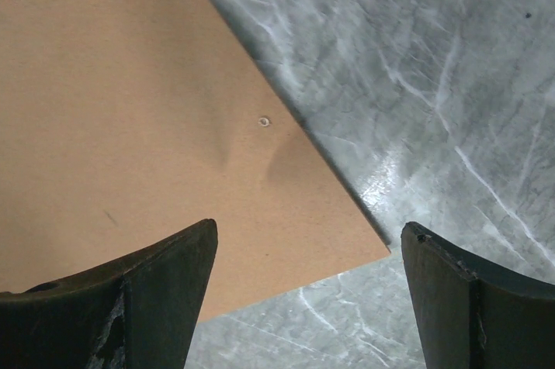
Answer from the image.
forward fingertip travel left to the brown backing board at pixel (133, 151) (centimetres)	4.5
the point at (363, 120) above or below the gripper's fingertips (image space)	above
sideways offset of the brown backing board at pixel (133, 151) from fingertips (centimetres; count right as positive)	-9.4
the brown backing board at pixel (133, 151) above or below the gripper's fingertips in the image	above
